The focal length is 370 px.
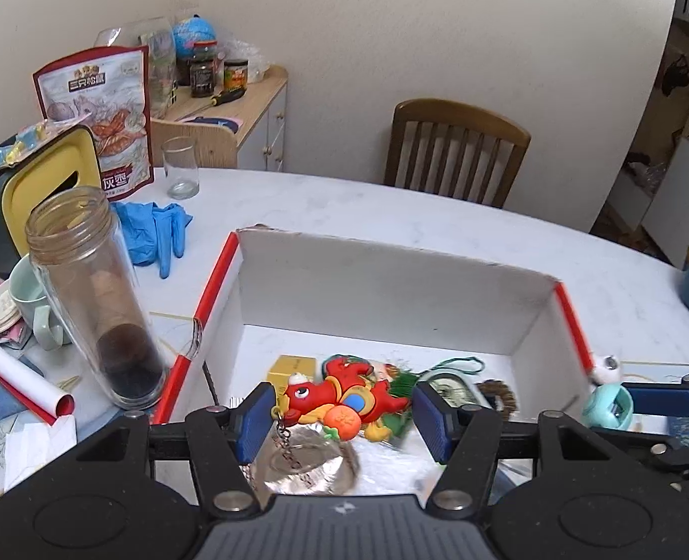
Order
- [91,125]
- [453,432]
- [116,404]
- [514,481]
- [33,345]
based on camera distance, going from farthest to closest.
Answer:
[91,125] > [33,345] > [116,404] > [514,481] > [453,432]

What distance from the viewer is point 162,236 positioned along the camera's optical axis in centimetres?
39.1

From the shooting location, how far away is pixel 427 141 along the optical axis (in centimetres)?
111.3

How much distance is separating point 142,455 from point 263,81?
107.5 centimetres

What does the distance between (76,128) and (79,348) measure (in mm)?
310

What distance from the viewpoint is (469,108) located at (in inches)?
39.82

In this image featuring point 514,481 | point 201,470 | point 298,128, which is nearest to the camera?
point 201,470

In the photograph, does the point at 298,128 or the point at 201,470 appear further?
the point at 298,128

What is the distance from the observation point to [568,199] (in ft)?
4.147

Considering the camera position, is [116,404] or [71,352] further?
[71,352]

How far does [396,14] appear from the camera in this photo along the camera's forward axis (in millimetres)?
885

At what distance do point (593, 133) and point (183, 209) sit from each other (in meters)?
1.351

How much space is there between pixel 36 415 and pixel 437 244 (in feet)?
1.647

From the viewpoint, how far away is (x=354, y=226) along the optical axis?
492mm

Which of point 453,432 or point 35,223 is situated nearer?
point 453,432

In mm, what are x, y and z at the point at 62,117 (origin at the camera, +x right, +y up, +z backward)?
(-386, 230, -372)

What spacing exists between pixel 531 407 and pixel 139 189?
1.941 ft

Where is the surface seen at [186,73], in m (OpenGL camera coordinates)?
(-0.430, 0.572, -0.852)

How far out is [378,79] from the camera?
1030mm

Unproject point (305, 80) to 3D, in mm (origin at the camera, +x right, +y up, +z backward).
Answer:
(-119, 614, -1035)

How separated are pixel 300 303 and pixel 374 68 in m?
0.958

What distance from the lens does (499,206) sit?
1.198m

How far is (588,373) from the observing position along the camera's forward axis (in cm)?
22.4
